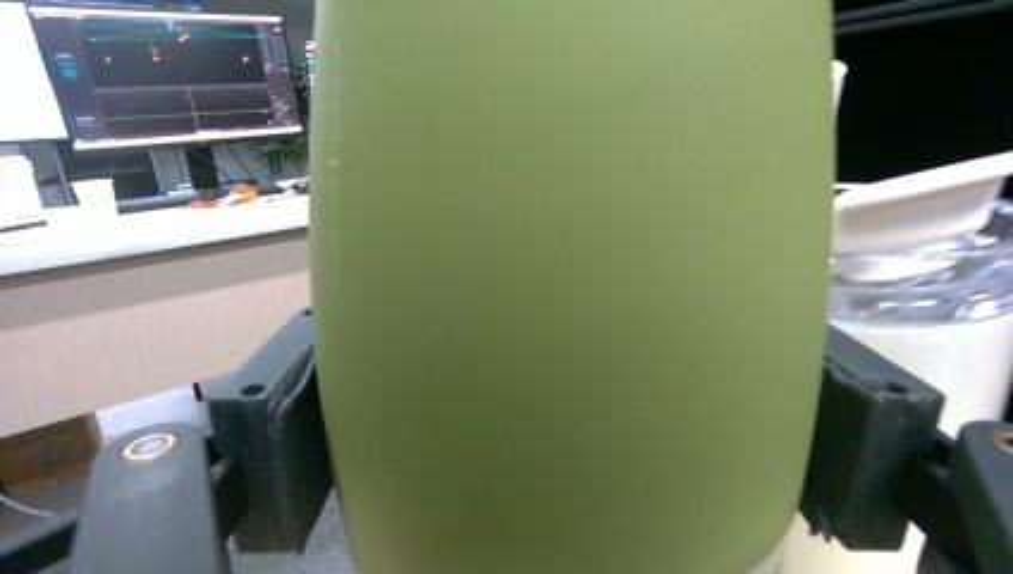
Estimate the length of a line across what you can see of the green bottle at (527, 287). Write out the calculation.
Physical size ≈ 6.2 cm
Edges: (311, 287), (827, 287)
Size in pixels = 827 − 311 = 516 px
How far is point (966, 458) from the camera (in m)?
0.06
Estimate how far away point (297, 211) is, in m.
1.30
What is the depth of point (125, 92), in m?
1.38
